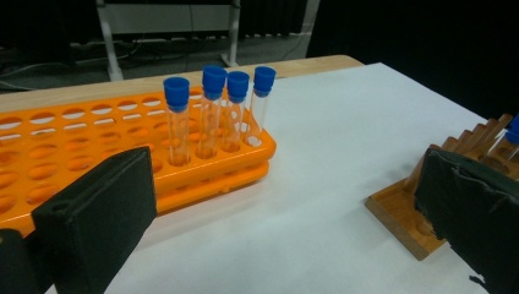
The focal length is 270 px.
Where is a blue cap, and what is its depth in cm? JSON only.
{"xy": [175, 83], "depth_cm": 17.1}
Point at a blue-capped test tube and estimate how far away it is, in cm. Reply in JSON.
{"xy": [214, 74], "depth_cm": 17.6}
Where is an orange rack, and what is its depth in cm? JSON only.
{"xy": [58, 139], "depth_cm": 21.2}
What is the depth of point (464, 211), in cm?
6.8
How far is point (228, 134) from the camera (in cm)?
22.0
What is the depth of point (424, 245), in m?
0.224
